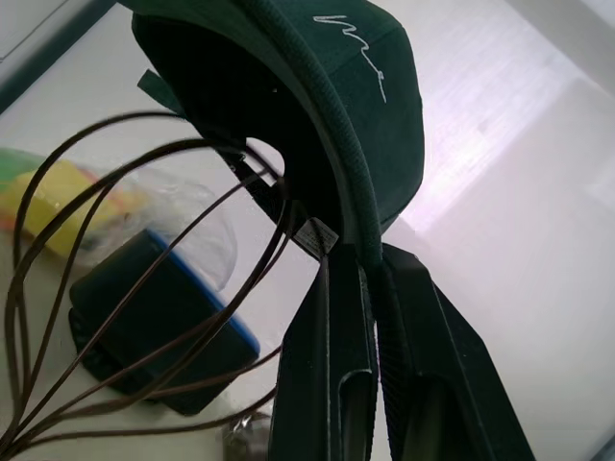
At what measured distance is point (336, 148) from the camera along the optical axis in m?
0.084

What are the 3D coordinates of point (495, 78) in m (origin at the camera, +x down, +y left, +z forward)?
(-0.258, -0.327, 0.638)

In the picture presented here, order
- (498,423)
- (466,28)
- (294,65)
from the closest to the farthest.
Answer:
(498,423) < (294,65) < (466,28)

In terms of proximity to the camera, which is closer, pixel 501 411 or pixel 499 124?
pixel 501 411

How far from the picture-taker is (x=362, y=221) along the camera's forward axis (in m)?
0.086

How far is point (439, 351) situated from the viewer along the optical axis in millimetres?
62

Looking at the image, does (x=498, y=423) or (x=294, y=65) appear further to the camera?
(x=294, y=65)

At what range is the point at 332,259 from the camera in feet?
0.292

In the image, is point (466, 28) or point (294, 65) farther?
point (466, 28)

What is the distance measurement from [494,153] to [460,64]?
0.524 feet

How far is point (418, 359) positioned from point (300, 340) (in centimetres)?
2.1

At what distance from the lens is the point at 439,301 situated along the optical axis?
2.81 inches

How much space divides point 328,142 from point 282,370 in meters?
0.049

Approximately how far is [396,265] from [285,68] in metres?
0.049

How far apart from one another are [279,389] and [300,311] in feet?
0.058

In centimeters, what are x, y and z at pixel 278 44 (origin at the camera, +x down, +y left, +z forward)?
(-3.9, 0.5, 8.0)

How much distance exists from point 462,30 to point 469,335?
71.5cm

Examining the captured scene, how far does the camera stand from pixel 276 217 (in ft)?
0.648

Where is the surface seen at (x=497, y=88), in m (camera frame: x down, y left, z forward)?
(-0.240, -0.331, 0.638)

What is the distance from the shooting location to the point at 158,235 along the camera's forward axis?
316 millimetres

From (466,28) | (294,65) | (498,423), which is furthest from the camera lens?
(466,28)

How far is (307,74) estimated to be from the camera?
0.080m

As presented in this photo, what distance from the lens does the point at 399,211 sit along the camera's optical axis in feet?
0.515
